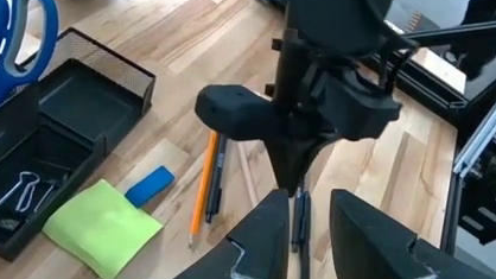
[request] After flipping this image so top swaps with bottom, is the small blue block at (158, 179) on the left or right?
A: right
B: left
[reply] B
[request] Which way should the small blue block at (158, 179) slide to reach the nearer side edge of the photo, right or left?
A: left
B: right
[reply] A
